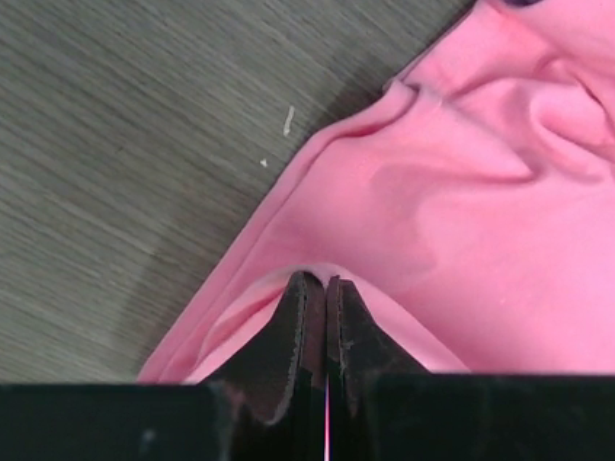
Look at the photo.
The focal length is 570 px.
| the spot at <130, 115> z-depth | 19 cm |
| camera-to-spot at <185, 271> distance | 21 cm |
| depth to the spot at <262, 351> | 9 cm |
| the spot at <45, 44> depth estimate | 18 cm |
